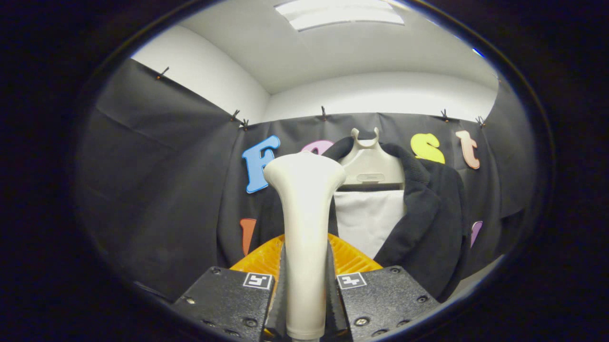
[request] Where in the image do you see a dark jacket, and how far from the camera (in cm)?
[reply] (428, 218), 14.7 centimetres
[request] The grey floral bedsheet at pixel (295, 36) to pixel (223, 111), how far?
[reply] I can't find the grey floral bedsheet in this picture.
